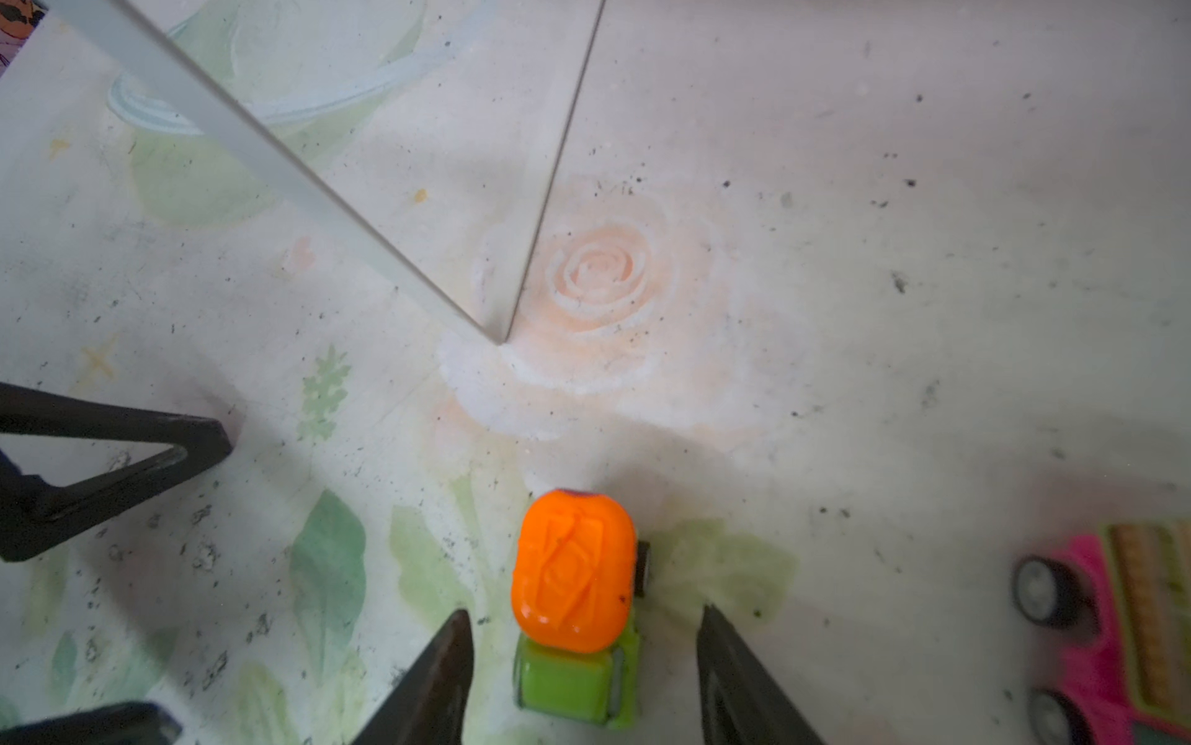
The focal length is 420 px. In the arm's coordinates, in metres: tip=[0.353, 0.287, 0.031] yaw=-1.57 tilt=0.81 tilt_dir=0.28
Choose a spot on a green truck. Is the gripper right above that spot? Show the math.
Green truck: at (566, 575)
Where the gripper would land: (579, 632)
Gap right in the image ≈ 0.002 m
Gap up in the image ≈ 0.013 m
Image right, in the arm's axes = (cos(yaw), sin(yaw)) = (cos(-1.57), sin(-1.57)) = (0.001, -1.000)
Image up, in the arm's axes = (-sin(yaw), cos(yaw)) = (1.000, 0.001)
Move = gap right · image right + gap up · image up = 0.002 · (0.001, -1.000) + 0.013 · (1.000, 0.001) = (0.013, -0.002) m
Target = tip + move = (0.353, 0.287) + (0.013, -0.002) = (0.366, 0.285) m
Length of the move = √(0.013² + (-0.002)²) = 0.013 m
Lined up (within 0.02 m)? 0.013 < 0.02, so yes
